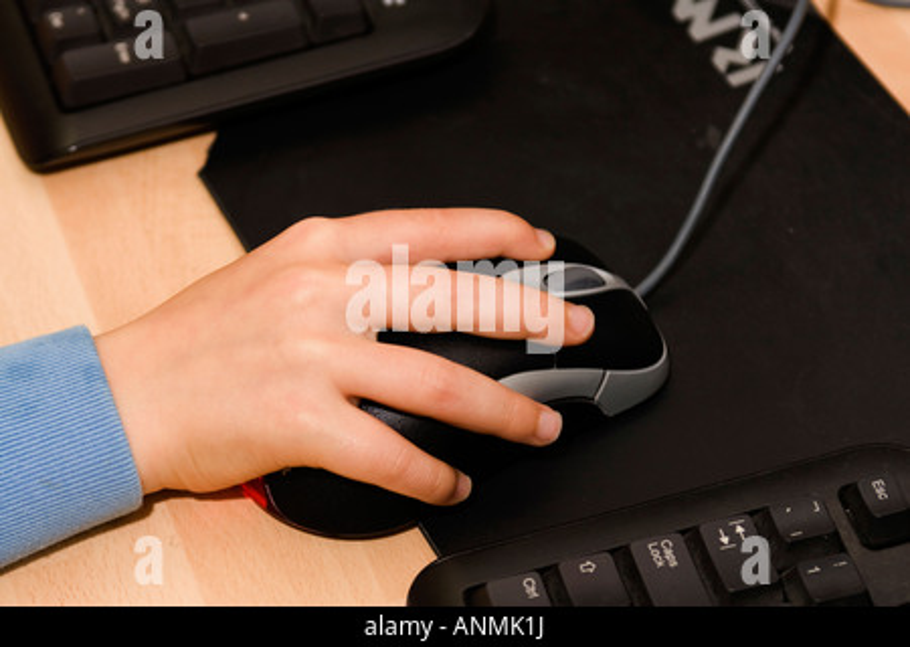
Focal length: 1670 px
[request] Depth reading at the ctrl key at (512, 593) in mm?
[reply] 405 mm
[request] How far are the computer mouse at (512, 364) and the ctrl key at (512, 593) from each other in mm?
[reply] 62 mm
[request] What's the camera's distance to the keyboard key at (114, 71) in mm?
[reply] 482 mm
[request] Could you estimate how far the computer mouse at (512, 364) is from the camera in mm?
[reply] 434 mm
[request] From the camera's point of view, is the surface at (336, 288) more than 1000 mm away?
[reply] no
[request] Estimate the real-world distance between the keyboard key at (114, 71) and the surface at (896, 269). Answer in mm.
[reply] 233 mm
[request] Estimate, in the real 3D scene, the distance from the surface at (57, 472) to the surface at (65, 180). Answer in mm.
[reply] 100 mm
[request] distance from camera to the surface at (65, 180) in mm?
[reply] 489 mm
